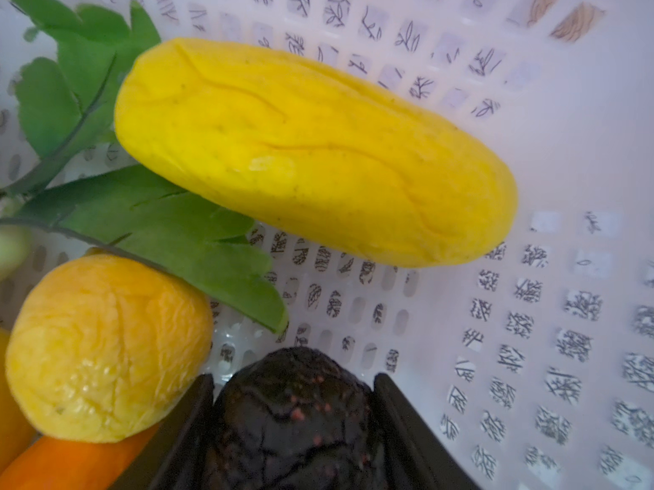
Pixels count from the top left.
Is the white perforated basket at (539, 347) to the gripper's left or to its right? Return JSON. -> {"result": "right"}
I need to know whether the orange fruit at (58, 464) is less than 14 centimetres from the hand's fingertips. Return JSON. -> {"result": true}
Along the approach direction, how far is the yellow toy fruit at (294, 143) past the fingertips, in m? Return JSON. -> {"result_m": 0.010}
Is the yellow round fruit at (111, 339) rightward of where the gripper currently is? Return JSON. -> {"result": false}
